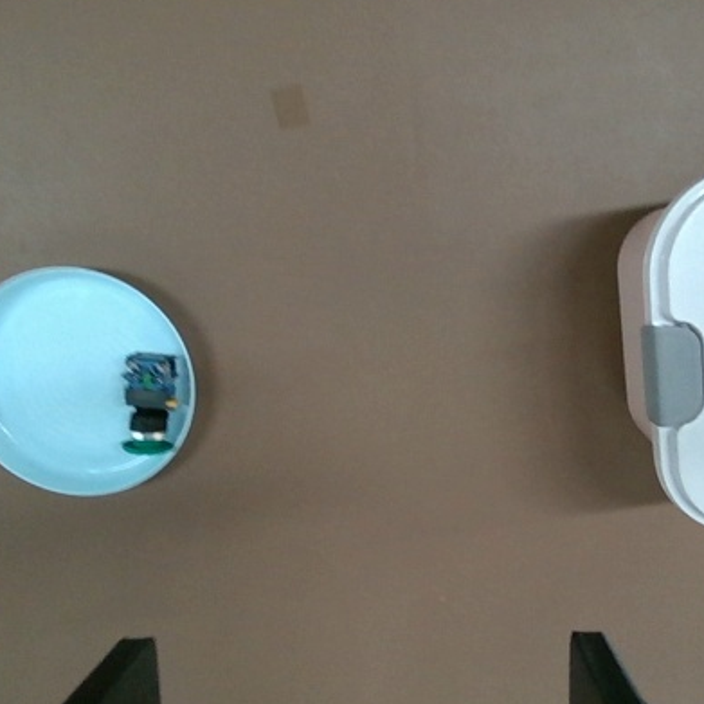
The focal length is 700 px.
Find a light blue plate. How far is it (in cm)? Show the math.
Position in the image: (49, 339)
Endpoints: (25, 480), (123, 283)
Apparent span = √((123 − 25)² + (480 − 283)²) = 220 px
Actual span ≈ 18.3 cm
Depth = focal length × actual span ÷ apparent span = 700 × 18.3 ÷ 220 = 58.2 cm
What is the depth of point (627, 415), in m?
0.60
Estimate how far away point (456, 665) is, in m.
0.64
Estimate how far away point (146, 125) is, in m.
0.53
